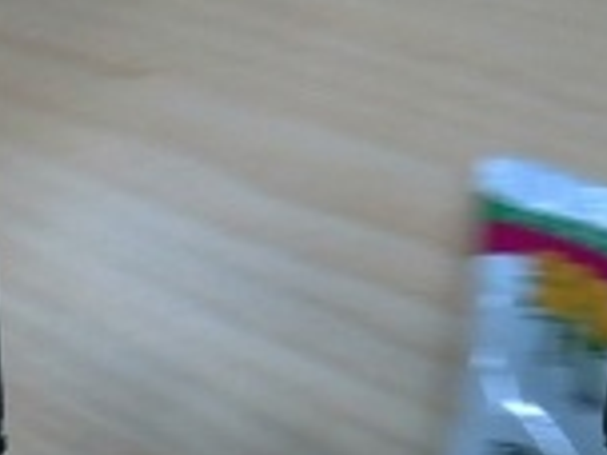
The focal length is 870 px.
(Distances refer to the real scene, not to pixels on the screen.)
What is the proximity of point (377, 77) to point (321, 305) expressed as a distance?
0.187 feet

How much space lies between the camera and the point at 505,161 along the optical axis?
0.564ft

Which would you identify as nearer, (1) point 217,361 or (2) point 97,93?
(1) point 217,361

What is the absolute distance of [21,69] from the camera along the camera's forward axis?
193mm

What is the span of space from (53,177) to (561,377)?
104mm

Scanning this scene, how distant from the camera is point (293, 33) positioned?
0.198 metres

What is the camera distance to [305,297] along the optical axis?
6.27 inches

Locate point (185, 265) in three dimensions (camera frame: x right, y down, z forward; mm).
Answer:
(-23, 7, 163)

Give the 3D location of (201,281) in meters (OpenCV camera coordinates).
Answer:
(-0.019, 0.010, 0.162)

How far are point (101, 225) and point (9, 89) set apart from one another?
45 mm

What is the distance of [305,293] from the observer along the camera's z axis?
16.0 cm

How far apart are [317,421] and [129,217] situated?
56 mm

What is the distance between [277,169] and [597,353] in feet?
0.227

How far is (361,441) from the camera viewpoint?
144mm

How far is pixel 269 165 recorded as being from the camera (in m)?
0.177

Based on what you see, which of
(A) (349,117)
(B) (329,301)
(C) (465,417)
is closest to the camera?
(C) (465,417)

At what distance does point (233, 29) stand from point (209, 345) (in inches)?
3.13

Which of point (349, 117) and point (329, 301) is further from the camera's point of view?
point (349, 117)

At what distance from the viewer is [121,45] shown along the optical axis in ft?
0.644

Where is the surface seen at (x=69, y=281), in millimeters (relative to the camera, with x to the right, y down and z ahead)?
(-45, 10, 162)

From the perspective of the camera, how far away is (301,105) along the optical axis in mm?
186

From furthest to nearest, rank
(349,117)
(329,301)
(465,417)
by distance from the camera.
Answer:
(349,117) > (329,301) > (465,417)

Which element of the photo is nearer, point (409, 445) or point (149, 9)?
point (409, 445)
